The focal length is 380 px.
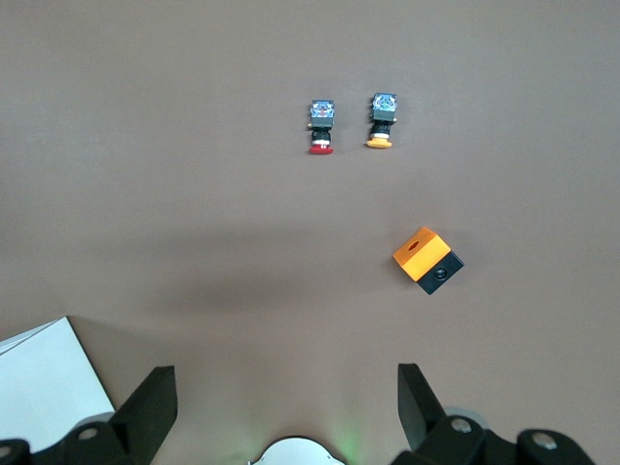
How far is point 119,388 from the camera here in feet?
2.290

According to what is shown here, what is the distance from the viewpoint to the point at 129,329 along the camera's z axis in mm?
676

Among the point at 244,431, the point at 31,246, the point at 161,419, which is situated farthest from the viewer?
the point at 244,431

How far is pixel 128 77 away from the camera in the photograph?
59.6 centimetres

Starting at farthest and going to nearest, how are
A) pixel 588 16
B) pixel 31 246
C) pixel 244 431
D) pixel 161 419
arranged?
1. pixel 244 431
2. pixel 31 246
3. pixel 588 16
4. pixel 161 419

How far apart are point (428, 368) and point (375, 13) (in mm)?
598

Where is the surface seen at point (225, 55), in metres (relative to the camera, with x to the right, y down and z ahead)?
(-0.132, -0.276, 0.586)

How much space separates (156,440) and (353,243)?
52.7 centimetres

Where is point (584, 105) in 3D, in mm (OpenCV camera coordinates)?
(429, -198, 584)

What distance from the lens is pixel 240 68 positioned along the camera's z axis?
1.933ft

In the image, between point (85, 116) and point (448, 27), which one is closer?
point (448, 27)

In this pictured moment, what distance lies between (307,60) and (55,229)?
0.509 m

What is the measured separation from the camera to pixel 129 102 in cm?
60.4

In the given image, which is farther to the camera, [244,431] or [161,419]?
[244,431]

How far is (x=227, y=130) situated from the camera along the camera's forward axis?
0.607m

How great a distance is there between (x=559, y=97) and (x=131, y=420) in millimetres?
700

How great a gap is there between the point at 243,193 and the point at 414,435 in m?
0.537

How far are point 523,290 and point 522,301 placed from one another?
0.064 feet

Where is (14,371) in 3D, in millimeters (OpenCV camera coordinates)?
(-420, 198, 533)

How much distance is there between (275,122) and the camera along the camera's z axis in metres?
0.603

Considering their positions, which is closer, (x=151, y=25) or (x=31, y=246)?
(x=151, y=25)

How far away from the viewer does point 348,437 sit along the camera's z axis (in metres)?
0.708

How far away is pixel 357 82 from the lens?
23.15 inches
